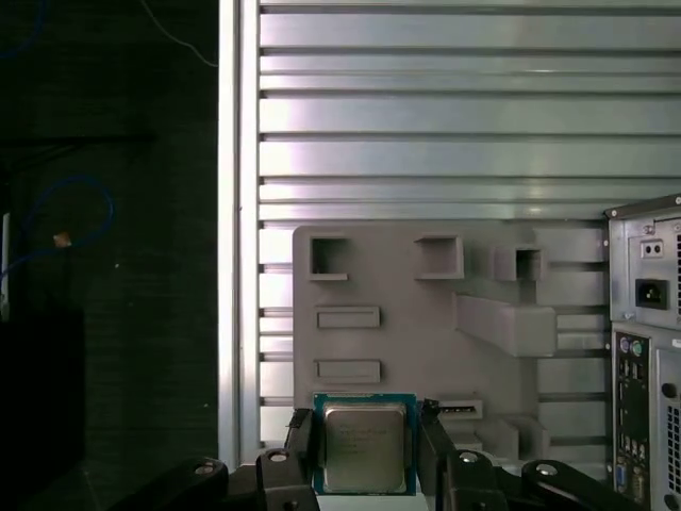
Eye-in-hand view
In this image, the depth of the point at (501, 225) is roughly 15.2 inches.
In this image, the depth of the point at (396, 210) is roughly 15.2 inches.
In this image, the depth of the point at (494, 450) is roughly 14.3 inches.
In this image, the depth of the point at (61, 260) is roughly 48.2 inches.
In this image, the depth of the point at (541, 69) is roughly 15.3 inches.
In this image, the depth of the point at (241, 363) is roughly 15.2 inches.
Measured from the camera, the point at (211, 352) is 48.0 inches away.
